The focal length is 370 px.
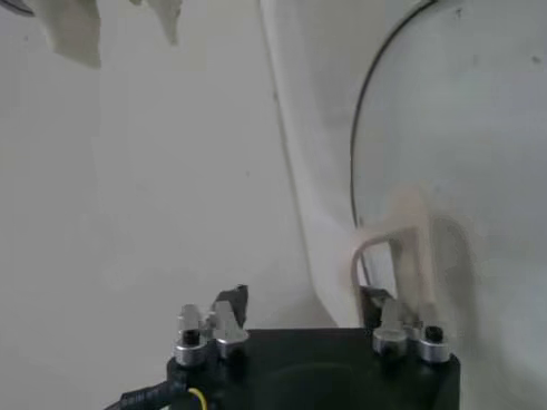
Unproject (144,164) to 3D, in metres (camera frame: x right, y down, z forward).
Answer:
(-0.191, -0.060, 0.545)

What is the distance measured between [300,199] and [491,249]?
405 mm

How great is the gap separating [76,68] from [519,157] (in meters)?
0.544

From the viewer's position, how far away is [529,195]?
144 millimetres

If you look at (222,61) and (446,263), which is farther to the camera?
(222,61)

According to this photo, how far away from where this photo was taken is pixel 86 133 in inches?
20.62

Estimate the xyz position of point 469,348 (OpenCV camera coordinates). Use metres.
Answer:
(0.115, 0.084, 0.209)

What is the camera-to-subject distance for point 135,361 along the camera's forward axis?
0.599 metres

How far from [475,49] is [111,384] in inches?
26.48

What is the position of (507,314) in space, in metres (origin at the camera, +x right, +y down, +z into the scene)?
(0.113, 0.053, 0.172)

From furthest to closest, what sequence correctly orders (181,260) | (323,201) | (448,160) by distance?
(181,260) → (323,201) → (448,160)

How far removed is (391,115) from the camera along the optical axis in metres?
0.236

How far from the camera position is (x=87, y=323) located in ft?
1.884

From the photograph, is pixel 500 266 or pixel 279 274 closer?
pixel 500 266

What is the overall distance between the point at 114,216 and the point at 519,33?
539mm

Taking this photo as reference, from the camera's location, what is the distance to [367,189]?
302 millimetres

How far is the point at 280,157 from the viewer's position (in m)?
0.578

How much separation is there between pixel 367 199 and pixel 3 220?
514 mm

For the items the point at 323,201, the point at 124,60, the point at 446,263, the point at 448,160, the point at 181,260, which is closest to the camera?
the point at 448,160

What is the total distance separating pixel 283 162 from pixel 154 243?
0.237 m

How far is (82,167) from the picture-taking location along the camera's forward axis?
0.532 metres

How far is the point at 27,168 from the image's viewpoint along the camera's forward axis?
519 millimetres
